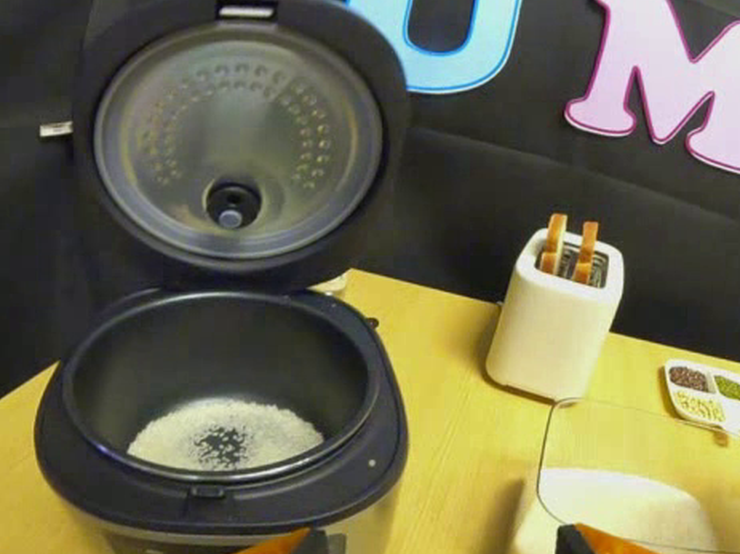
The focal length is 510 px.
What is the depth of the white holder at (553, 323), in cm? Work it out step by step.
Physical size ~ 12.1 cm
Opposite edges: (505, 300), (608, 331)
Size in the image = sqrt((608 - 505)**2 + (331 - 300)**2) = 108 px
Distance from the camera = focal length * physical size / size in the image = 510 * 12.1 / 108 = 57.1 cm
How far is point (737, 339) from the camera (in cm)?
83.5
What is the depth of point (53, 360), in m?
0.82
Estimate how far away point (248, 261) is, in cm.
37.8
